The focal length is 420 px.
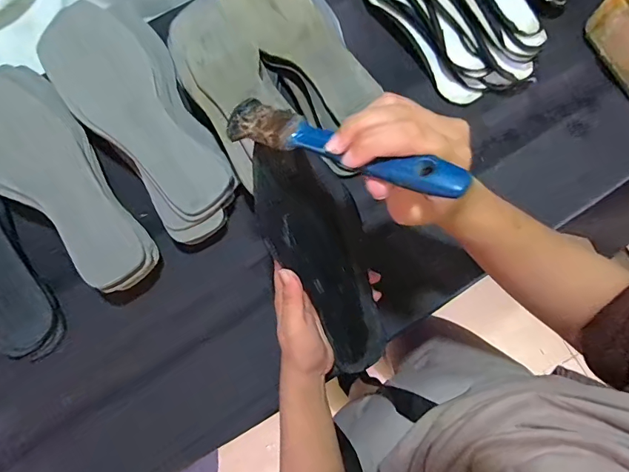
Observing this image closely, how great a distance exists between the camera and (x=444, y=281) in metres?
0.416

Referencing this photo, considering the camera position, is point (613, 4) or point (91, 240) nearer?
point (91, 240)

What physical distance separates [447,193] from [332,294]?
7.45 inches

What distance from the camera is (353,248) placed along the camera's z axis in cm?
36.5

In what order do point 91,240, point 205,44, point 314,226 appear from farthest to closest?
1. point 205,44
2. point 91,240
3. point 314,226

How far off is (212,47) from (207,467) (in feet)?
2.513

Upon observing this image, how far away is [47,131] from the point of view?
0.425 metres

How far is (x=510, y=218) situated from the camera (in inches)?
12.18

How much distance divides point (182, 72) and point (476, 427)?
16.85 inches

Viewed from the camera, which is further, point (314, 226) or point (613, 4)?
point (613, 4)

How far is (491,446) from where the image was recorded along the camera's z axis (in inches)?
10.43

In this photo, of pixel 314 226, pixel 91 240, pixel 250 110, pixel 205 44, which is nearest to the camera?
pixel 250 110

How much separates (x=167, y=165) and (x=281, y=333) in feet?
0.665

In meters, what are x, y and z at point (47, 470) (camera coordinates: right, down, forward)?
(-0.256, 0.225, 0.394)

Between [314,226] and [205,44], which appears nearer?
[314,226]

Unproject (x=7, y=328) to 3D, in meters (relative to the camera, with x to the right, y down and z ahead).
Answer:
(-0.306, 0.093, 0.417)

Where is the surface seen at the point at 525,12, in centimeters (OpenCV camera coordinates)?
(23.3, -24.5, 46.5)

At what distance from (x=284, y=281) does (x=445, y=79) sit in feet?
1.060

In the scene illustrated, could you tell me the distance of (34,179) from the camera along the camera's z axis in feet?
1.363

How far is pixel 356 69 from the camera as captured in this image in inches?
17.58

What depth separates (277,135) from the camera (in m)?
0.265

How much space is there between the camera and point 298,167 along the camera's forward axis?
31.5cm

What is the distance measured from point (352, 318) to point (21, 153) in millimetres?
366
